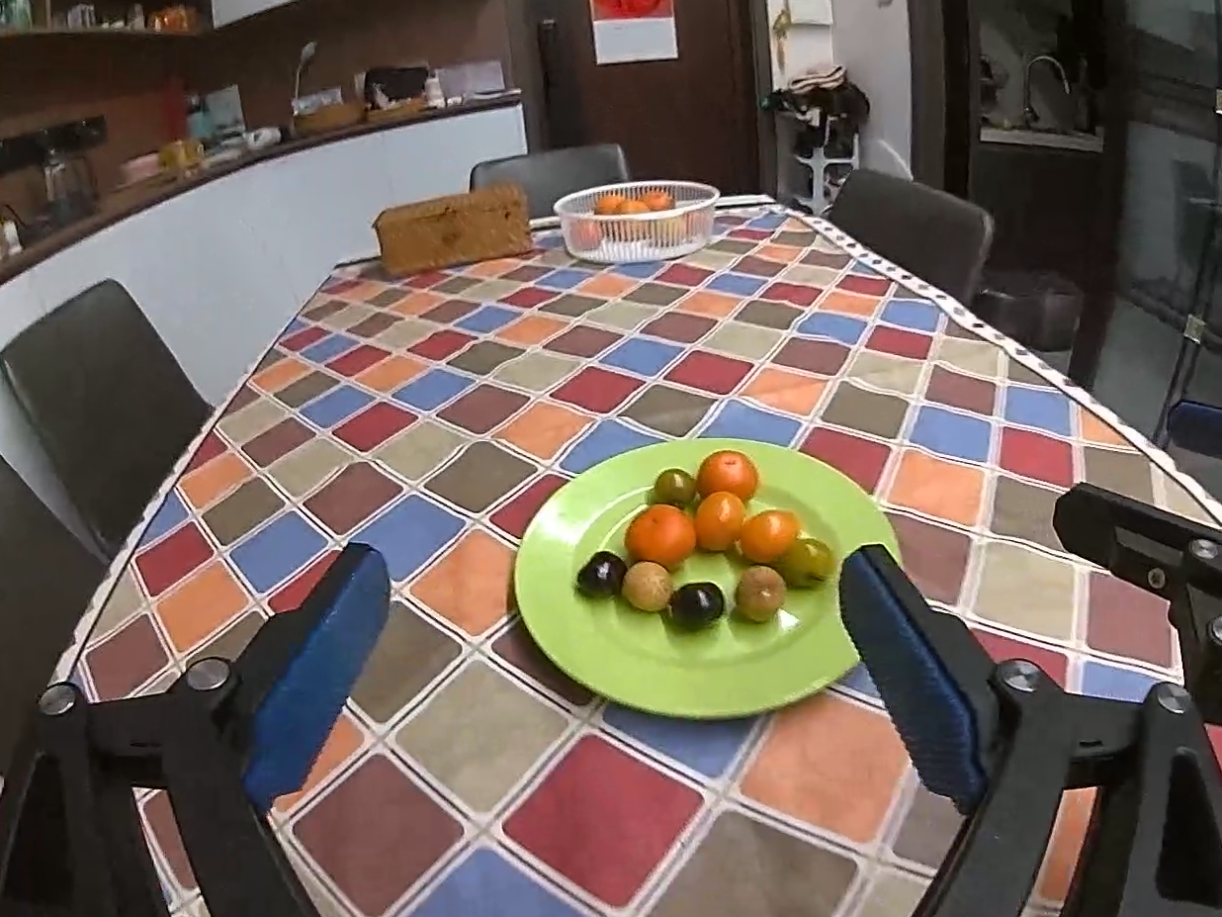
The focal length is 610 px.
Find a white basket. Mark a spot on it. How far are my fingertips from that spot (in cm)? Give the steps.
Where the fingertips would meet: pixel (613, 542), depth ~ 13.1 cm
White basket: pixel (637, 221), depth ~ 83.5 cm
Forward = object depth - fingertip depth = 83.5 - 13.1 = 70.4 cm
Right of the fingertips ~ 3.2 cm
Down from the fingertips ~ -26.3 cm
Straight-line distance = sqrt(forward**2 + right**2 + down**2) = sqrt(70.4**2 + 3.2**2 + (-26.3)**2) = 75.2 cm
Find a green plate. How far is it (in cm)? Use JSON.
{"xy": [621, 661], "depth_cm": 28.4}
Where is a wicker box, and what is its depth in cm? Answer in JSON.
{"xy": [452, 227], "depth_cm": 94.9}
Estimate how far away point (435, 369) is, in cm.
63.4
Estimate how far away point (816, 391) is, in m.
0.523
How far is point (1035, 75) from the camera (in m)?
2.144
